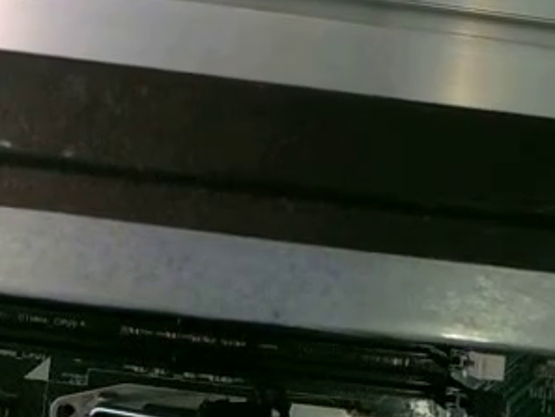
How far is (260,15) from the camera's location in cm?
23.0

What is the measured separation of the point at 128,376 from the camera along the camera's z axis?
0.205 meters

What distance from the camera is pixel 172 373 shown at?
0.675ft

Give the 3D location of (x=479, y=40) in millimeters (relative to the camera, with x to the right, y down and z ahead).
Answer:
(64, -54, 240)

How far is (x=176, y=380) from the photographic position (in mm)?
206

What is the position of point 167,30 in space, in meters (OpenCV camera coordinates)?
(-0.034, -0.055, 0.225)

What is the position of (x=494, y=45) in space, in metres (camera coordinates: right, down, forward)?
(0.068, -0.052, 0.241)

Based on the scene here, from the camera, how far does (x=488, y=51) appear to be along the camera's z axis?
0.790 ft

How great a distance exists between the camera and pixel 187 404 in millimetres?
206

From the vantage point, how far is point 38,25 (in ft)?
0.716

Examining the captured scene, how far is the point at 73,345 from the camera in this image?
7.96 inches

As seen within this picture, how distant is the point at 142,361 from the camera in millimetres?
205
